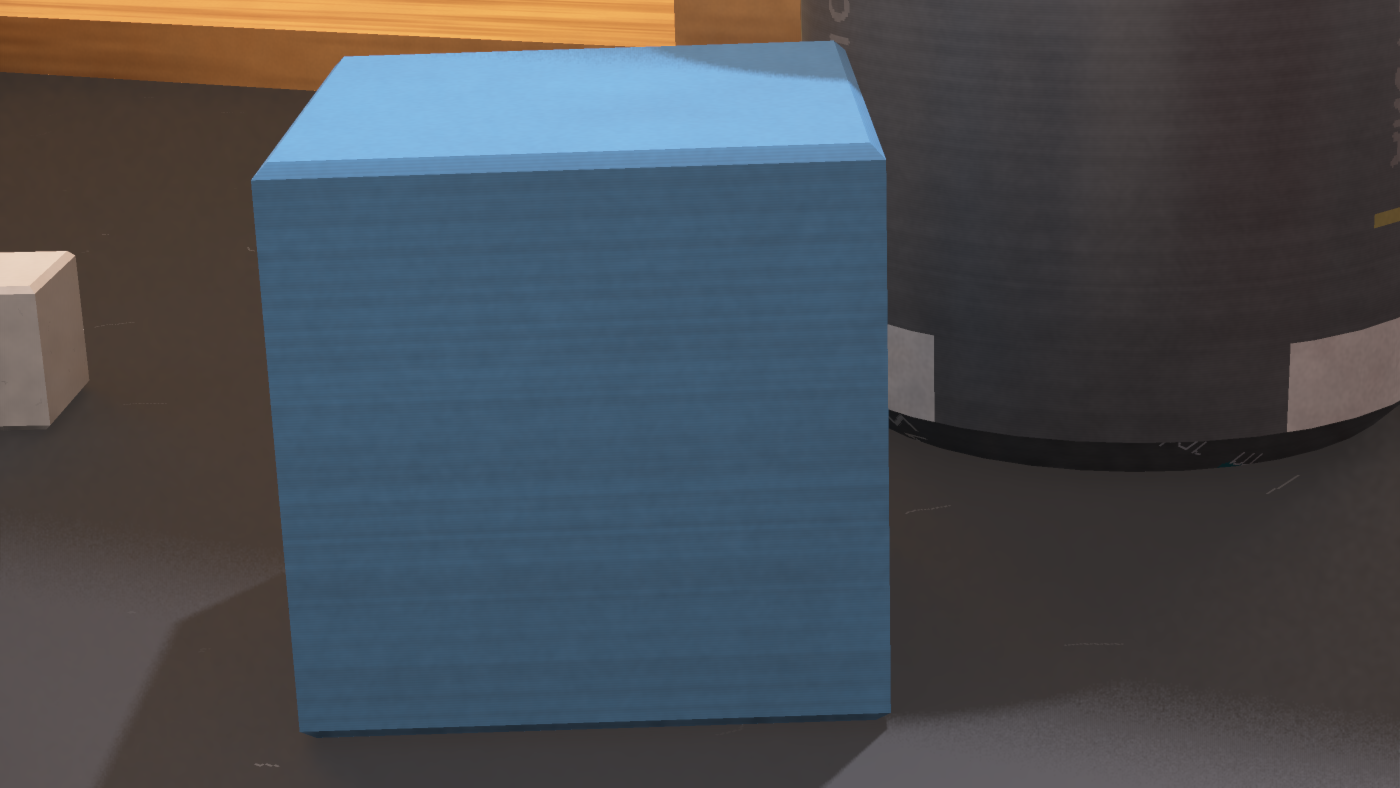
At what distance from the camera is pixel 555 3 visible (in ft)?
2.02

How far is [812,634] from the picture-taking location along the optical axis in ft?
0.81

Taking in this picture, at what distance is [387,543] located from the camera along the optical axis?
0.799 ft

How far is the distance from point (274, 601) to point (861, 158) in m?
0.10

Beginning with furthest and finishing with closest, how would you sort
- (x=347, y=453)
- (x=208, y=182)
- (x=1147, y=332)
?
(x=208, y=182)
(x=1147, y=332)
(x=347, y=453)

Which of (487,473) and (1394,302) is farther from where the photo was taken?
(1394,302)

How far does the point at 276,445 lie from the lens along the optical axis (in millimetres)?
240

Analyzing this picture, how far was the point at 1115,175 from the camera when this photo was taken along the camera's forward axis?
0.990ft

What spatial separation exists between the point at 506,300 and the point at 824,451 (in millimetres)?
34

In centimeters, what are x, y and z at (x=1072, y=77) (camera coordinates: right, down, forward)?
(4.5, -3.8, 29.9)

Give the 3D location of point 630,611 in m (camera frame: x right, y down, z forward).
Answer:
(-0.007, 0.022, 0.246)

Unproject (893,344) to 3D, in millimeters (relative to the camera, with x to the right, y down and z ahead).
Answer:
(25, -6, 324)

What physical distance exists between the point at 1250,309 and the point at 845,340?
0.09 m

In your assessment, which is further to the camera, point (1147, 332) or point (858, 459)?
point (1147, 332)

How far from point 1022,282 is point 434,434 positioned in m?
0.10

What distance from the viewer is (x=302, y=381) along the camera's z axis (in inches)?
9.38

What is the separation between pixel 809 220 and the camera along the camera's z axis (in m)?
0.23

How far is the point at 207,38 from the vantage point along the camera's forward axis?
1.971 feet

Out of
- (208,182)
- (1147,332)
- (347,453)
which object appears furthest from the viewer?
(208,182)

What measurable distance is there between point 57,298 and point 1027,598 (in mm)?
153

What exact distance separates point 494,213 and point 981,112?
92 millimetres

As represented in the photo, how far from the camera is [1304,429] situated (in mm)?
315
